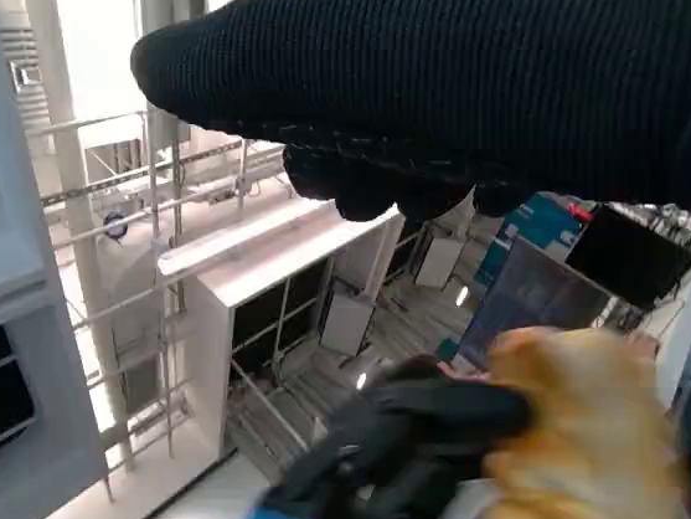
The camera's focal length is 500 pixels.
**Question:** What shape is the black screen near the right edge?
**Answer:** Rectangular

**Question:** So how far away from us is the point at pixel (583, 455) in this picture (centimeters)? Number only.
**Answer:** 14.2

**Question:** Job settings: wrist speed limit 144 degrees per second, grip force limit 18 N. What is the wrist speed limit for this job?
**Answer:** The wrist speed limit is 144 degrees per second.

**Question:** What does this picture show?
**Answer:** A tilted, partly blurred view of a bright indoor space with pale frames, dark screens, black fabric-covered fingers across the top and a blurry tan object near the bottom.

**Question:** How far from the camera would you say point (463, 101) is (centimeters)? Number only.
**Answer:** 6.6

**Question:** Find the depth of the glove at pixel (467, 81). In centimeters, please. Number only.
**Answer:** 6.5

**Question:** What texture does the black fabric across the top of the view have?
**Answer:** It has a fine, ribbed knit texture.

**Question:** Is point (339, 22) nearer than 5 cm to the camera or not? True or false?
**Answer:** false

